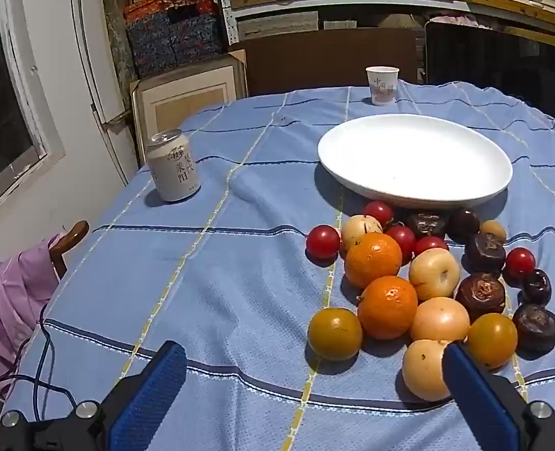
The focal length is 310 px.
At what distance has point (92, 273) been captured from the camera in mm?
329

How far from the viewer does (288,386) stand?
19.1 centimetres

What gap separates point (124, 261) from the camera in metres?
0.337

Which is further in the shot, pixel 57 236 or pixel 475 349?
pixel 57 236

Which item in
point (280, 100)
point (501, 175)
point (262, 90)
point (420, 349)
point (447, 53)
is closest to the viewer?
point (420, 349)

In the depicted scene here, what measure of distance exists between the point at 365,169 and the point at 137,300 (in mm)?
312

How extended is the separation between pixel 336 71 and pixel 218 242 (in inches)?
52.06

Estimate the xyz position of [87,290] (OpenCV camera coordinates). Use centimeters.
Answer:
(-22.1, 6.7, 30.7)

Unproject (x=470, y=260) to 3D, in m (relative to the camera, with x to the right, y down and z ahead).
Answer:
(0.168, 0.027, 0.236)

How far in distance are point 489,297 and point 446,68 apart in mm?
1412

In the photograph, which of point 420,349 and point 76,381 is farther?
point 76,381

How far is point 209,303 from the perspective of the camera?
0.870 ft

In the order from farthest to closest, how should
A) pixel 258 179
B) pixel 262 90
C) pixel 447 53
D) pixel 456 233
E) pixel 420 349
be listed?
pixel 262 90
pixel 447 53
pixel 258 179
pixel 456 233
pixel 420 349

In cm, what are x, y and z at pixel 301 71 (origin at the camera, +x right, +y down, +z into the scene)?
(10.0, -75.2, 138.9)

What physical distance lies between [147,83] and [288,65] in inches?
29.93

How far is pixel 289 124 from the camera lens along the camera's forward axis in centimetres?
58.9

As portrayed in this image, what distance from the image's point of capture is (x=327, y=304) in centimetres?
24.2

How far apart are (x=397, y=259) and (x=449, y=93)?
668mm

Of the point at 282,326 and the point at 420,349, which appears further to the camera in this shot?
the point at 282,326

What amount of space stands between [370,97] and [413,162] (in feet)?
1.223

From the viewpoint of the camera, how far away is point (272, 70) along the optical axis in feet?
4.614

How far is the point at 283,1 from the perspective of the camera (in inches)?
47.94

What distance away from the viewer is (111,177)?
1472 mm
